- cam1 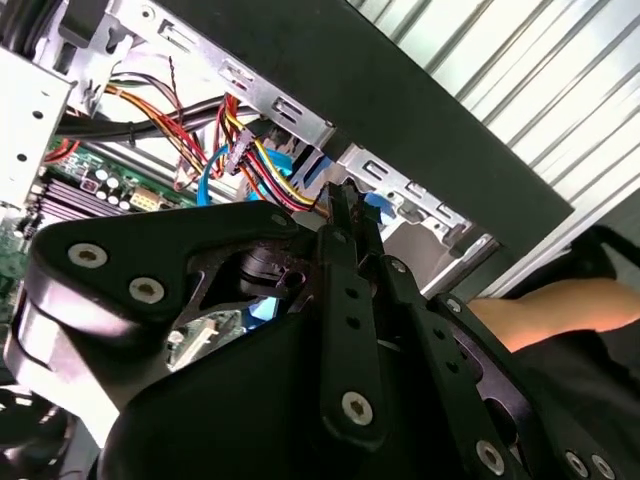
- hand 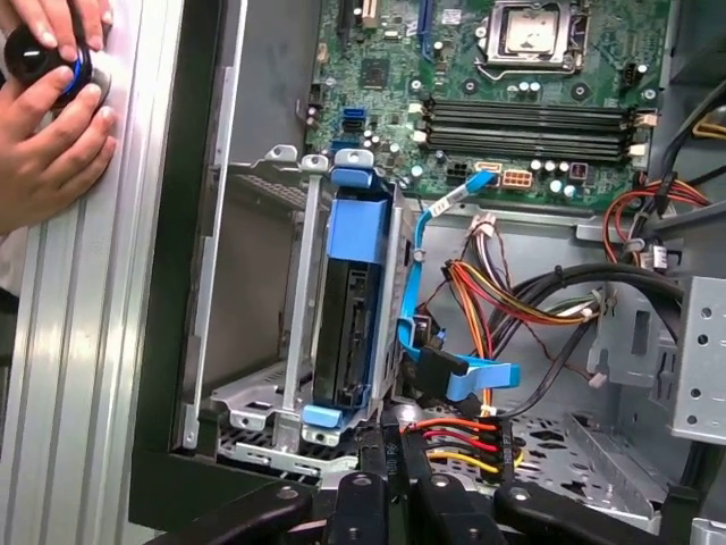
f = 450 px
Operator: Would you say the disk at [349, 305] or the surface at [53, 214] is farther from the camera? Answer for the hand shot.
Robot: surface at [53, 214]
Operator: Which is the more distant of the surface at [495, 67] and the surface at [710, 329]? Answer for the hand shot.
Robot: surface at [495, 67]
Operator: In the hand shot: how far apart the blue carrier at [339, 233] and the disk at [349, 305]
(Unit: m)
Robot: 0.03
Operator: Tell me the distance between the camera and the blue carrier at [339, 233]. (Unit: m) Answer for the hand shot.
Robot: 0.20
